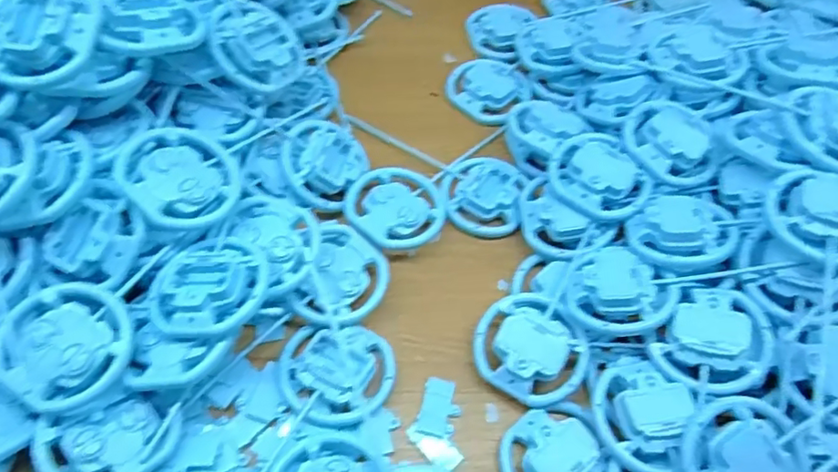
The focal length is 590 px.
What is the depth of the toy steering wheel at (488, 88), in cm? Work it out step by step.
Endpoints: (444, 92), (532, 92)
Actual size ≈ 11.1 cm
Apparent size = 532 - 444 = 88 px
Depth = focal length * actual size / apparent size = 590 * 11.1 / 88 = 74.4 cm
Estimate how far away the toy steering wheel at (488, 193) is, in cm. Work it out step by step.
Endpoints: (440, 183), (526, 183)
Actual size ≈ 9.6 cm
Apparent size = 526 - 440 = 86 px
Depth = focal length * actual size / apparent size = 590 * 9.6 / 86 = 65.9 cm
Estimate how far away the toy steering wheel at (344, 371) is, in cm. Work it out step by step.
Endpoints: (277, 377), (396, 377)
Actual size ≈ 10.7 cm
Apparent size = 396 - 277 = 119 px
Depth = focal length * actual size / apparent size = 590 * 10.7 / 119 = 53.1 cm
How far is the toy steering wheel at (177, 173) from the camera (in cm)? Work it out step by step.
Endpoints: (113, 178), (241, 178)
Actual size ≈ 11.8 cm
Apparent size = 241 - 113 = 128 px
Depth = focal length * actual size / apparent size = 590 * 11.8 / 128 = 54.4 cm
